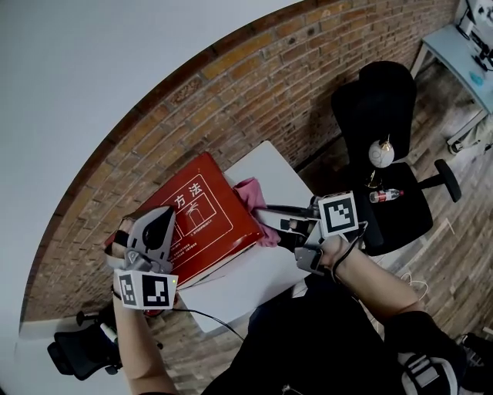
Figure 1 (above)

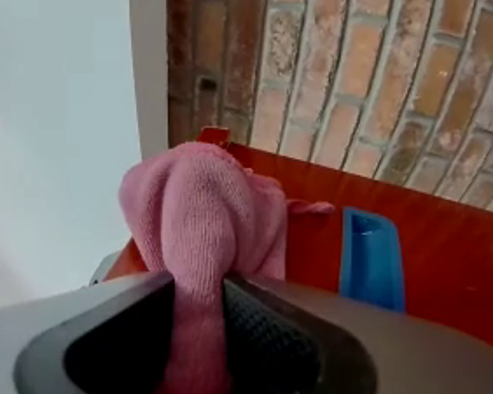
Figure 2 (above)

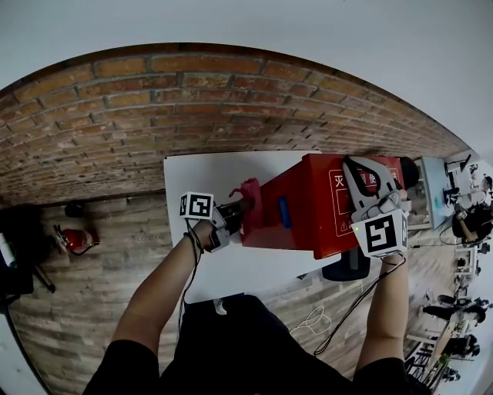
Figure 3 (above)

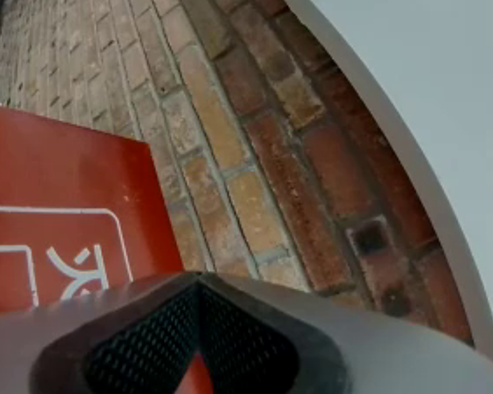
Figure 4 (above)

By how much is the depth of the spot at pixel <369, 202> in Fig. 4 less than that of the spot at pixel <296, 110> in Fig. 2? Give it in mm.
124 mm
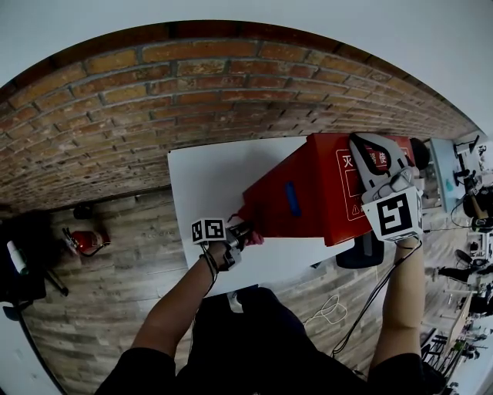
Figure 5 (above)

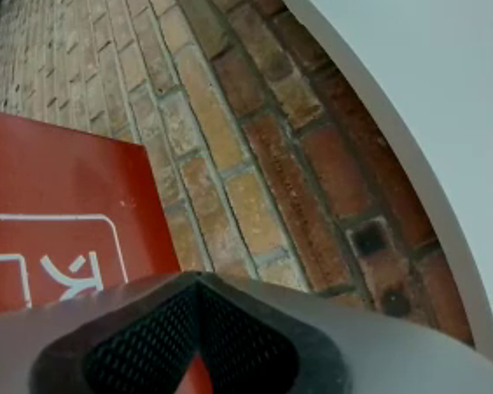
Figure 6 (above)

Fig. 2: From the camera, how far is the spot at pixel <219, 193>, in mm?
106 mm
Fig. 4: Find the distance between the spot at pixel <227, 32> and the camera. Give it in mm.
379 mm
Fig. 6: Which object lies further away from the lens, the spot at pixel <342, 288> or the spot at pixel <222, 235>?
the spot at pixel <222, 235>
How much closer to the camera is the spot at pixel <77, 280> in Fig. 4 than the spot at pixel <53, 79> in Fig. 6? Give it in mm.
493 mm
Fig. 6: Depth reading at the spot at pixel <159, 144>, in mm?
417 mm
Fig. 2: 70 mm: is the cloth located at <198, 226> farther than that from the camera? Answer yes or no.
yes
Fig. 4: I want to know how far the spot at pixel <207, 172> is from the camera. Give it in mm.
385 mm
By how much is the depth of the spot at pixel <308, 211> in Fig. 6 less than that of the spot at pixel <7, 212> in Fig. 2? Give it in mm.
425 mm
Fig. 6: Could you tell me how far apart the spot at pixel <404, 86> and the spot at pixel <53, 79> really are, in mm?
827 mm
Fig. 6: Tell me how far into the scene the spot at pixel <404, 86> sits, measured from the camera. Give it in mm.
162 mm
